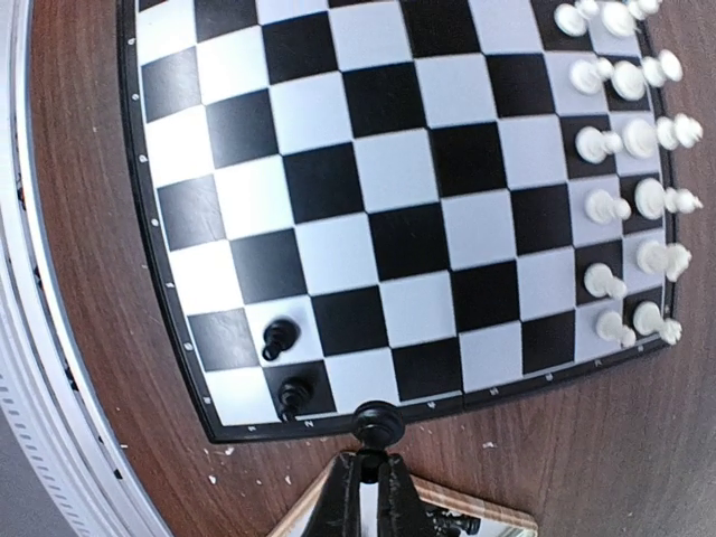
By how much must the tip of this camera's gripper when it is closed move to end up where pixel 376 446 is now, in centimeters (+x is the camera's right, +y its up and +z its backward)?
(0.2, 0.5, -0.5)

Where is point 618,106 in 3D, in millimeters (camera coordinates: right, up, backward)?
(127, 80, -149)

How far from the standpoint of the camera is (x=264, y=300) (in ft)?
0.553

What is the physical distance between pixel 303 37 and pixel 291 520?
0.895 feet

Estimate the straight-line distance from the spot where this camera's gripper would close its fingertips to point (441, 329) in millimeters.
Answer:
91

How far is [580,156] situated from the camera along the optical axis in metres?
0.155

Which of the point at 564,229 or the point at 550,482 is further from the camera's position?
the point at 550,482

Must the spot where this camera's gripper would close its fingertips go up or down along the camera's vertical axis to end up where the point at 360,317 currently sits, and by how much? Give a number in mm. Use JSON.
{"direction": "up", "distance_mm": 31}

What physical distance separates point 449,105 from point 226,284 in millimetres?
128

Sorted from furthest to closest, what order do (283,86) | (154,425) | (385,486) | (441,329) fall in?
(154,425) → (441,329) → (283,86) → (385,486)

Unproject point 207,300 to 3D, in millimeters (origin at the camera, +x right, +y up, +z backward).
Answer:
(-74, -16, -169)

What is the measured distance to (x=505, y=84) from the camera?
0.489 ft

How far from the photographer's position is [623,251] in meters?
0.164

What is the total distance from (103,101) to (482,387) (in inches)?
10.09

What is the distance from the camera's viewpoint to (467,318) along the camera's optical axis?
0.561ft

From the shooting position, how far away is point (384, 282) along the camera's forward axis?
167 millimetres

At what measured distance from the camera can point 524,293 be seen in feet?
0.554

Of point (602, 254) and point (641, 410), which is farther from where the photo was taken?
point (641, 410)

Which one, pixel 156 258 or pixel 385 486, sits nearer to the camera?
pixel 385 486

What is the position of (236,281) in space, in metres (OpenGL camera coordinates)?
(-0.058, -0.007, -0.167)

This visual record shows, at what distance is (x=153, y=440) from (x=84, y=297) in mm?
103

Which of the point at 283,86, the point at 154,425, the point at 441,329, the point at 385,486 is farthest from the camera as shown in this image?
the point at 154,425

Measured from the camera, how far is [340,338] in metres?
0.173

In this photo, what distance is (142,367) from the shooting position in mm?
195

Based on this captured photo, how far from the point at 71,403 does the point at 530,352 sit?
11.68 inches

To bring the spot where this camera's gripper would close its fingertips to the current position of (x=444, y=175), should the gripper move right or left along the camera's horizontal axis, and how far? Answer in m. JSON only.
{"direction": "right", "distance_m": 0.033}

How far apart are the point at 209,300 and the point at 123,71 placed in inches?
4.89
